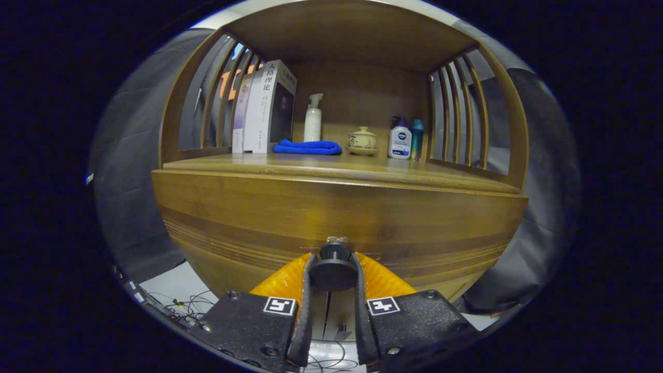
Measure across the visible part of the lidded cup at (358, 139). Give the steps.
Real size ~ 6.9 cm
Endpoints: (348, 139), (376, 141)
Size in pixels = sqrt((376 - 348)**2 + (141 - 139)**2) = 28 px
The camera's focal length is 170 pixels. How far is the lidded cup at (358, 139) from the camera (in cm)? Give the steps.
Depth = focal length * real size / size in pixels = 170 * 6.9 / 28 = 41.9 cm
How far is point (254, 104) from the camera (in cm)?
28.8
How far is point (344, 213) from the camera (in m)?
0.14
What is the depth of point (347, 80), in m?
0.40
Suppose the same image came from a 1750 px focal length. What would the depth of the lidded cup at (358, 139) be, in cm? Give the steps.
Depth = focal length * real size / size in pixels = 1750 * 6.9 / 28 = 431.2 cm
